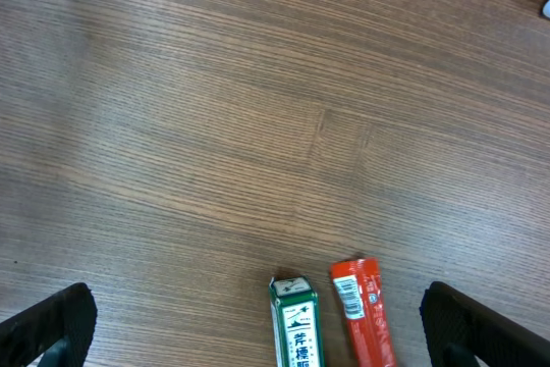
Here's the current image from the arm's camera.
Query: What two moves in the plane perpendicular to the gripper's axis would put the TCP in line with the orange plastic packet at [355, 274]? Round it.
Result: right: 3 in, then down: 4 in
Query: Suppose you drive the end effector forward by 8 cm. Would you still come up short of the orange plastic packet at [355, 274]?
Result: yes
